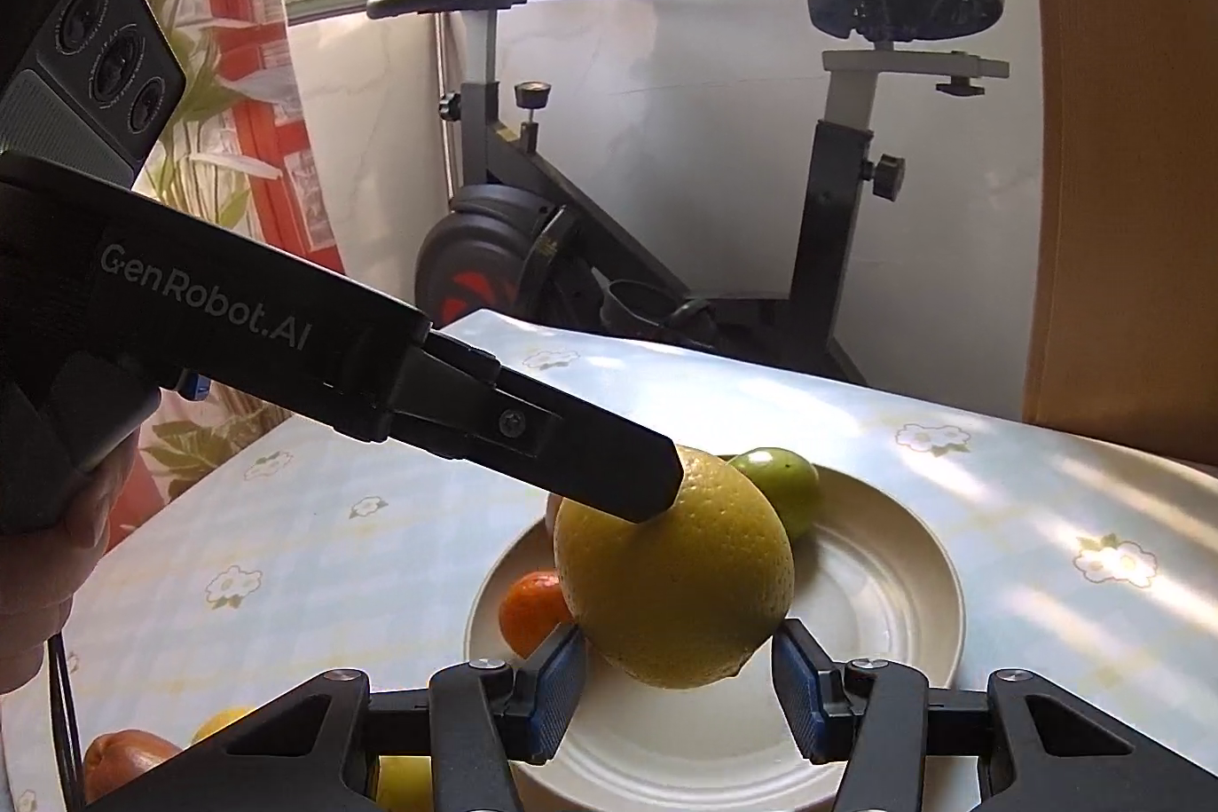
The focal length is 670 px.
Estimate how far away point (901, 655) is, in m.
0.236
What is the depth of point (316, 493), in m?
0.407
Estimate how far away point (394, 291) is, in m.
1.229
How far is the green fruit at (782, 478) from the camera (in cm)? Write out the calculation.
Physical size ~ 4.1 cm
Opposite edges: (758, 448), (816, 520)
Apparent size = sqrt((816 - 758)**2 + (520 - 448)**2) = 92 px
Distance from the camera = focal length * physical size / apparent size = 670 * 4.1 / 92 = 29.9 cm
